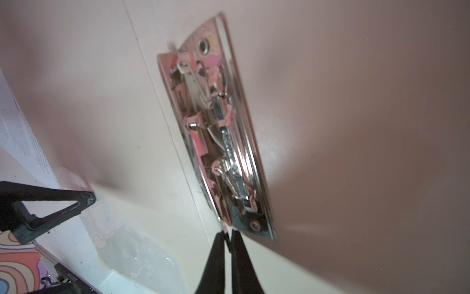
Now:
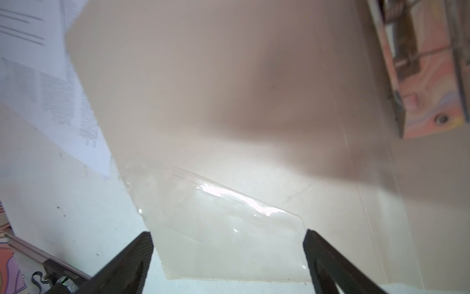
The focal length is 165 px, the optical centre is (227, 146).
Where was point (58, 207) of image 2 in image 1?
hidden
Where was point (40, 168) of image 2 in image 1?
hidden
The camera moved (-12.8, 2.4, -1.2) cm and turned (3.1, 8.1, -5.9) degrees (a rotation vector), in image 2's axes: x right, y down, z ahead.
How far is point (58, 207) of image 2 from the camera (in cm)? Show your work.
In image 1: hidden, so can't triangulate
Estimated depth ≈ 29.9 cm
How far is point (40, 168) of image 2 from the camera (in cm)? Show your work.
In image 1: hidden, so can't triangulate
Estimated depth ≈ 28.7 cm
